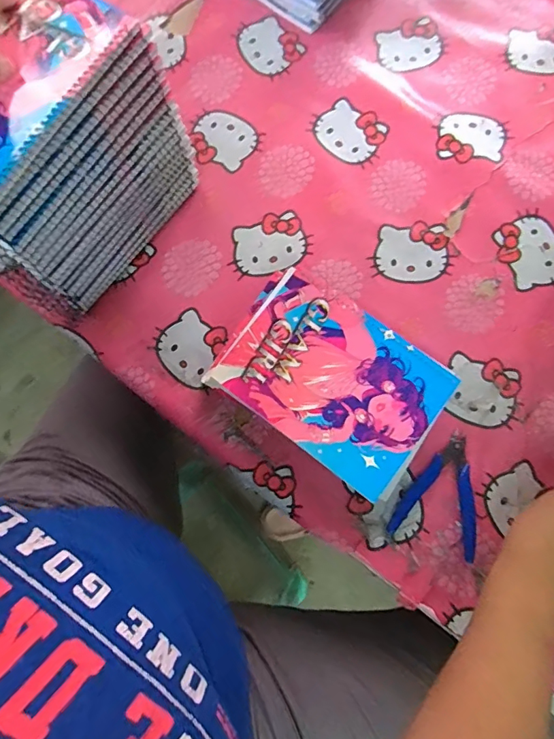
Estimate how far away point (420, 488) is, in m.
0.462
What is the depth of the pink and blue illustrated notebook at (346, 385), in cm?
47.9
